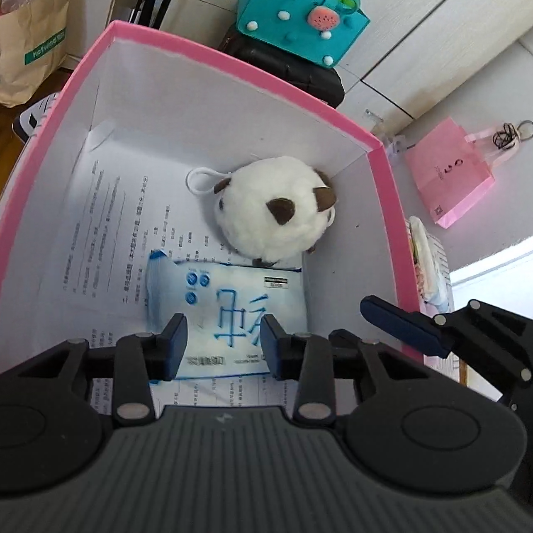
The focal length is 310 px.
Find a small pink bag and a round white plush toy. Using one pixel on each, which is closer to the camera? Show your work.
Small pink bag: at (449, 176), depth: about 78.0 cm
Round white plush toy: at (270, 210), depth: about 18.5 cm
Compare the depths: 18.5 < 78.0
Closer: round white plush toy
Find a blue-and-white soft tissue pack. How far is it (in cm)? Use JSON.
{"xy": [229, 313], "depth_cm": 20.4}
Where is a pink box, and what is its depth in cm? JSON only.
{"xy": [34, 152], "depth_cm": 9.0}
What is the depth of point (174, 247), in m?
0.218
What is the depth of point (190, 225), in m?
0.229
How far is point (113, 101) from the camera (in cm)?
18.2
